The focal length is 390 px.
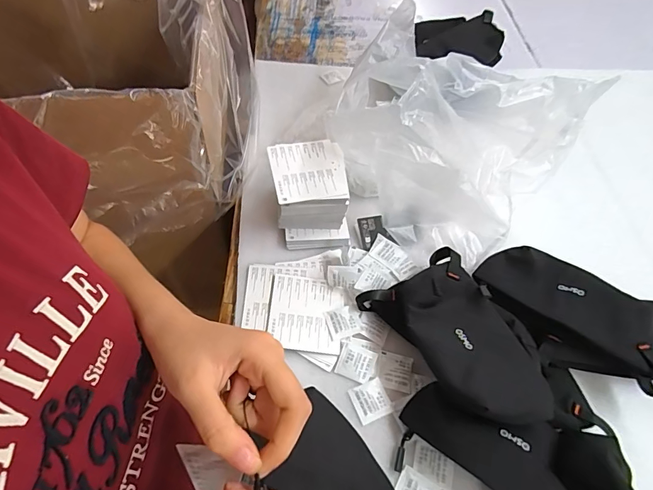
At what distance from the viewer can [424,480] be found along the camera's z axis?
0.412m

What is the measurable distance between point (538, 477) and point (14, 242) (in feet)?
1.502

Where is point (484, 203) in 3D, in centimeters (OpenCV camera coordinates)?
(20.1, -5.3, 52.2)

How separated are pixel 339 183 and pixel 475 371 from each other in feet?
0.871

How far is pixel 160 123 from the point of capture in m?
0.454

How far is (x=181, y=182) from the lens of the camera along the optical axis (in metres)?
0.501

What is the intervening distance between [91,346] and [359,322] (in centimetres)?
33.5

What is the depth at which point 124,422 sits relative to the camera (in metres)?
0.235

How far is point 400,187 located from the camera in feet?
1.710

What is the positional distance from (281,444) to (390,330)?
307 millimetres

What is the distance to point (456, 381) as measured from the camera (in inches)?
15.86

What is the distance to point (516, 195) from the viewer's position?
0.591 metres

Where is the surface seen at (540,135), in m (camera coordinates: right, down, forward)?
(0.275, -0.142, 0.534)

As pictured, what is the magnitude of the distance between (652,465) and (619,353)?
0.413 feet

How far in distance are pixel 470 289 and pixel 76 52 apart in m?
0.899

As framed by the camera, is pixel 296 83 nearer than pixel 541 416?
No

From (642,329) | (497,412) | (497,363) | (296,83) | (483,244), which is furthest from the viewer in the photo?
(296,83)

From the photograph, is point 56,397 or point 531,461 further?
point 531,461

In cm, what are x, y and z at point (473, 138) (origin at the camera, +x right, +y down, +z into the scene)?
(19.7, -14.5, 55.0)

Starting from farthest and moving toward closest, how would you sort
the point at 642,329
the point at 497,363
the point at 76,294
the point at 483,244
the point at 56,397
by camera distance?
the point at 483,244
the point at 642,329
the point at 497,363
the point at 76,294
the point at 56,397

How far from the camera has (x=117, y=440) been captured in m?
0.228

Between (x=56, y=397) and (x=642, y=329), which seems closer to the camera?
(x=56, y=397)

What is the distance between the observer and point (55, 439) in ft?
0.624
